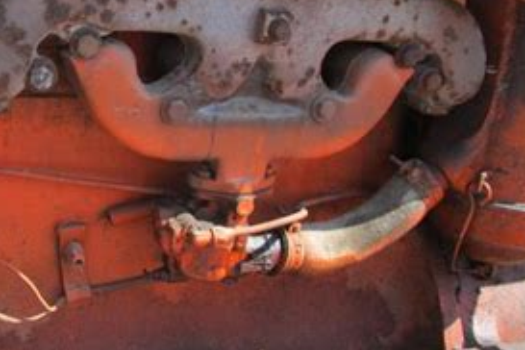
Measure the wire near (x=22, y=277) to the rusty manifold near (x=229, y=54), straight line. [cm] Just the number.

23.3

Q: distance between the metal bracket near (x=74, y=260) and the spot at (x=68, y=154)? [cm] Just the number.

8.5

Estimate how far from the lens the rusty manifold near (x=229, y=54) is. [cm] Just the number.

88.2

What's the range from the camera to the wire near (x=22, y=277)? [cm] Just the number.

93.6

